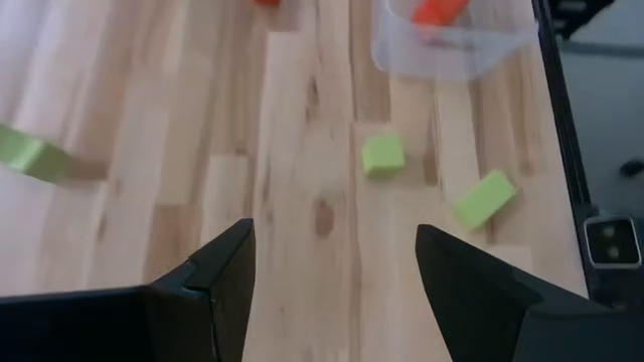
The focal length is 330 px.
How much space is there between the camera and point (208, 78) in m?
0.330

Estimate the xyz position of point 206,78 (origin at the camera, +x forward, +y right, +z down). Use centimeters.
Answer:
(33.0, -11.9, -10.7)

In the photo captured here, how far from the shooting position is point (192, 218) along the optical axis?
29.2cm

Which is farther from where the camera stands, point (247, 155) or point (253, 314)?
point (247, 155)

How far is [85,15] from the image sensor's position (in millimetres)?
336

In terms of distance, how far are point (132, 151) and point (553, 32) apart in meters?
0.489

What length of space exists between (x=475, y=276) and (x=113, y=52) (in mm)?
388

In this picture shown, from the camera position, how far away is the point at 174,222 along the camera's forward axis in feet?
0.948

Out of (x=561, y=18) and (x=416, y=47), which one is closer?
(x=416, y=47)

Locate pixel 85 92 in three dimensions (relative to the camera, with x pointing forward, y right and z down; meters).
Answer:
(0.314, -0.233, -0.090)

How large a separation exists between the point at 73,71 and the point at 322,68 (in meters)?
0.247

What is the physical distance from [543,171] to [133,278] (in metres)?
0.406

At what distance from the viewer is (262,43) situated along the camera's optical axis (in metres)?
0.347

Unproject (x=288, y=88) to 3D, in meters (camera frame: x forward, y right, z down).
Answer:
(0.335, -0.037, -0.098)

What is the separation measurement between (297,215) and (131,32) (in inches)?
10.20

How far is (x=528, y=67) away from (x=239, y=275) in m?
0.417

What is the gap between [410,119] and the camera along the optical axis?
33.8 centimetres

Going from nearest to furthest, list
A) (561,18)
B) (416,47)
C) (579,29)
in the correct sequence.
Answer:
1. (416,47)
2. (561,18)
3. (579,29)

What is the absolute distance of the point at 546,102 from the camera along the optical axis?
14.18 inches

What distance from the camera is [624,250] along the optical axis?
10.86 inches

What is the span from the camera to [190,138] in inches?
12.26

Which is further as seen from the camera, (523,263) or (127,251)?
(523,263)

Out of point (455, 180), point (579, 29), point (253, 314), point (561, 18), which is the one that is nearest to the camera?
point (253, 314)
